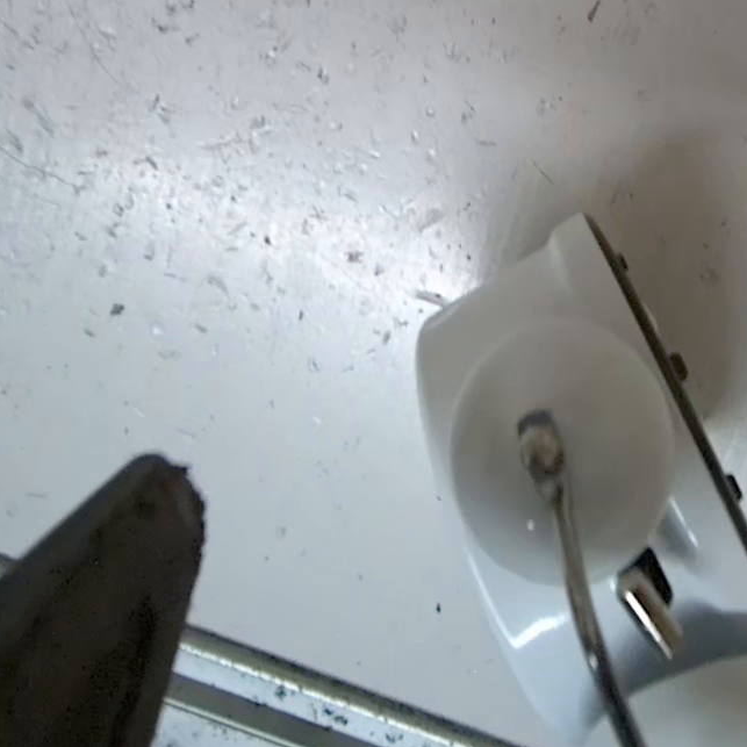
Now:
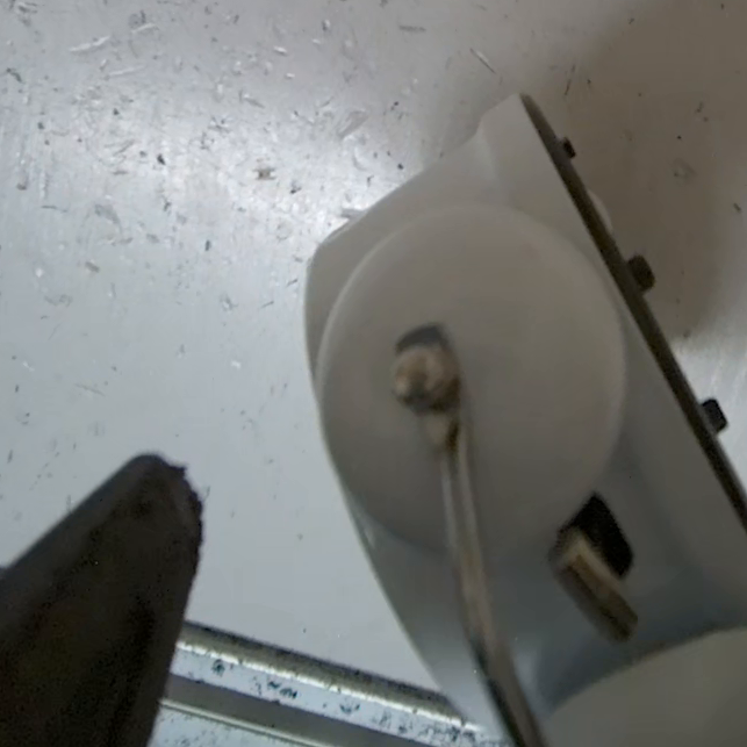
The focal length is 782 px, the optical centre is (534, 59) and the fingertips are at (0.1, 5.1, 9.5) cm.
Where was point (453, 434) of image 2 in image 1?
[558, 495]
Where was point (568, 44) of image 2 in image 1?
[615, 163]
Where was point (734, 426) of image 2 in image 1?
out of view
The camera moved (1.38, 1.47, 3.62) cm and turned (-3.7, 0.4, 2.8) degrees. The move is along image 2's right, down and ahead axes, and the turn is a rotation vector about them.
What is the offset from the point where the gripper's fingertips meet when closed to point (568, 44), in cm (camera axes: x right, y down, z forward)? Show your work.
In image 1: (615, 163)
Lens distortion: small, but non-square pixels can throw off triangulation
Depth by eye ≈ 17.4 cm
Right of the camera = (x − centre x) × depth / focal length = (568 − 534) × 17.4 / 782 = 0.8 cm
Down from the camera = (y − centre y) × depth / focal length = (44 − 59) × 17.4 / 782 = -0.3 cm
Offset = (right, down, depth) − fingertips = (0.8, -0.3, 17.4) − (0.1, 5.1, 9.5) = (0.7, -5.4, 7.9) cm
Between the fingers? no
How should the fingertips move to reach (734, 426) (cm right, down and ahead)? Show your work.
In image 1: out of view, so can't triangulate
Depth by eye ≈ 18.6 cm
Right of the camera ≈ 4.8 cm
Down from the camera ≈ 8.2 cm
Offset = (right, down, depth) − fingertips = (4.8, 8.2, 18.6) − (0.1, 5.1, 9.5) = (4.7, 3.1, 9.1) cm
Between the fingers? no
